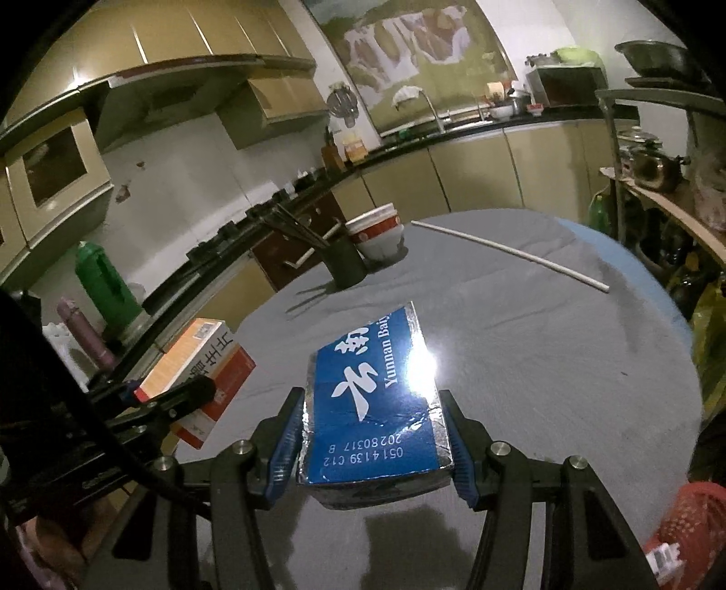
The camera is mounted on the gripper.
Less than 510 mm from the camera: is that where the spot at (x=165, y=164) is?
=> No.
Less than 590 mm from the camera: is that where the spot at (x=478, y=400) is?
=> Yes.
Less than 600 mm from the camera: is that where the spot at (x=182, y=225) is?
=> No.
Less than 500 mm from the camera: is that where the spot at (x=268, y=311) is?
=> No.
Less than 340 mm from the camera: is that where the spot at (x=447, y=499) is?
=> Yes.
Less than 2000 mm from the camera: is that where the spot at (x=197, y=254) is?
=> Yes.
